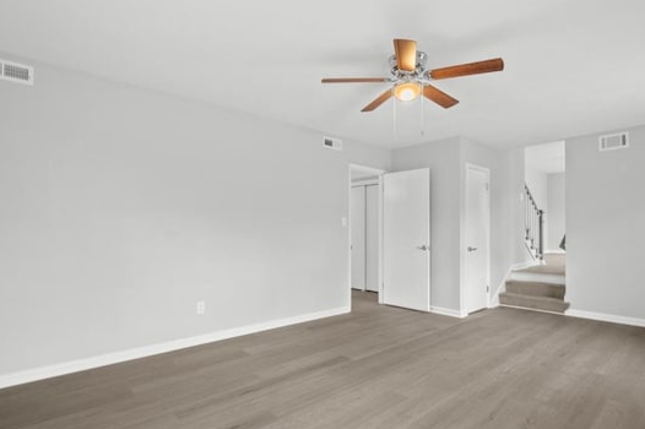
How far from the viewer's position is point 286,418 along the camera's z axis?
232 centimetres

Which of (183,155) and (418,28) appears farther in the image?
(183,155)

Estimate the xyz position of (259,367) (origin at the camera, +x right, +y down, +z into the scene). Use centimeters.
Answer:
(-58, 140, 320)

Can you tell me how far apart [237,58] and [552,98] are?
3194mm

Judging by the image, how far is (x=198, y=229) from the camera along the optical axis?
150 inches

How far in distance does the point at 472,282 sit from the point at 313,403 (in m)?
3.61

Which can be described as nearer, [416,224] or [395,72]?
[395,72]

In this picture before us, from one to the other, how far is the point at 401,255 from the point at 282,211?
7.23 feet

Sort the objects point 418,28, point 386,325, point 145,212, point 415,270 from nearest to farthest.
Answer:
1. point 418,28
2. point 145,212
3. point 386,325
4. point 415,270

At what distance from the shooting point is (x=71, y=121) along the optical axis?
312cm

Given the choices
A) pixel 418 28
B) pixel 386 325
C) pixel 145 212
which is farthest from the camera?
pixel 386 325

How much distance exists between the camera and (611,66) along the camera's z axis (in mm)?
3016

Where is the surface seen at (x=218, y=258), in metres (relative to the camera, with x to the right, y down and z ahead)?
(-1.16, 0.49, 3.97)

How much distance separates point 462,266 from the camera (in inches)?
200

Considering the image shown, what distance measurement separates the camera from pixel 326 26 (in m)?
2.46

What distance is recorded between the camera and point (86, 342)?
311 cm

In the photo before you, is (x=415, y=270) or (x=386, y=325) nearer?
(x=386, y=325)

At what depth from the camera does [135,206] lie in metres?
3.42

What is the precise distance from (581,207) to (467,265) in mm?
1810

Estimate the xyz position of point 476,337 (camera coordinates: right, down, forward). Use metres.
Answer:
(1.79, 1.44, 4.09)

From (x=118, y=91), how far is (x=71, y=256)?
1584mm

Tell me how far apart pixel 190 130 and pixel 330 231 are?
2315mm

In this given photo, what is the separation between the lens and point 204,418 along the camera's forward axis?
91.7 inches
